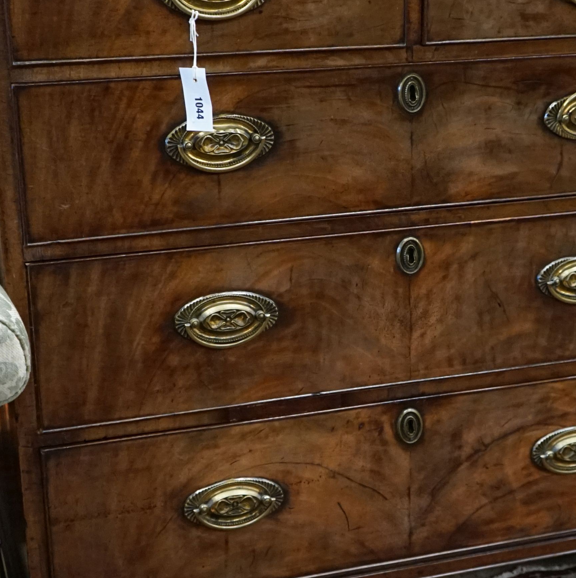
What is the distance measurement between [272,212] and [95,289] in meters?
0.23

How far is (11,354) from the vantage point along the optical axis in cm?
122

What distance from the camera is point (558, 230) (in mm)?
1592

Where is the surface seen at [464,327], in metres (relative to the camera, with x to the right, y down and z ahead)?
(0.23, 0.05, 1.60)

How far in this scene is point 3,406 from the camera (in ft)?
5.46

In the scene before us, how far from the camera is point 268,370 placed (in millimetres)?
1543

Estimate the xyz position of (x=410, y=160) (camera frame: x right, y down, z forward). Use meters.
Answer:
(0.15, -0.16, 1.51)

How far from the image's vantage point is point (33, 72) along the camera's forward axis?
53.5 inches

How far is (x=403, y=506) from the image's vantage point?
65.0 inches

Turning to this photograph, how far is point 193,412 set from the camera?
1.53 metres

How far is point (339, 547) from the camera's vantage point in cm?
164

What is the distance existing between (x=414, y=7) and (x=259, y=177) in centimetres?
27

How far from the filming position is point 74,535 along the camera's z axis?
60.4 inches

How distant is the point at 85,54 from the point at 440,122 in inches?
17.3

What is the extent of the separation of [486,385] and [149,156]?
555 mm

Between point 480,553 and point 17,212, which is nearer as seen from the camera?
point 17,212

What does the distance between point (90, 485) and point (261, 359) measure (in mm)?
262

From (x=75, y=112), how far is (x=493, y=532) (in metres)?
0.82

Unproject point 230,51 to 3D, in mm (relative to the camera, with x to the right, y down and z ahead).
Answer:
(-65, -272, 1408)
